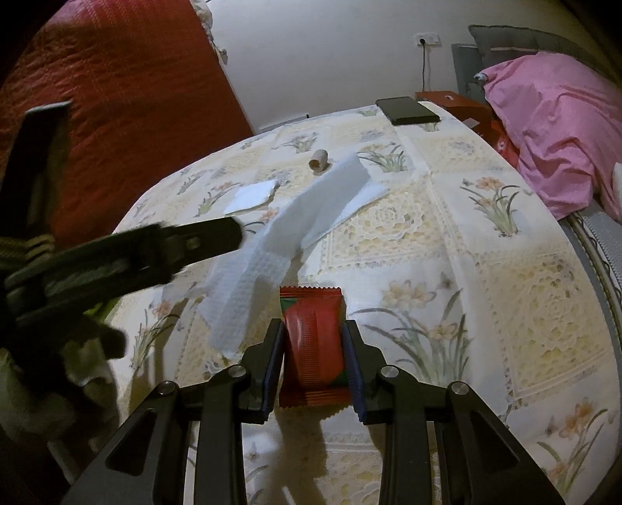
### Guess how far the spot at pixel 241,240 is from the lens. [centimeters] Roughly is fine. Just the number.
13

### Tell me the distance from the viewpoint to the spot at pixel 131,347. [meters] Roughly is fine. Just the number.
0.18

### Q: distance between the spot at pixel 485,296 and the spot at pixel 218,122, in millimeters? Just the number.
1564

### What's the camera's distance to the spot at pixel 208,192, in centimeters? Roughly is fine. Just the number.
33

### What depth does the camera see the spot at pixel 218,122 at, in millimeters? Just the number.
1207

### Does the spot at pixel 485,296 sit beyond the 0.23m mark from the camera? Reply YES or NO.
NO

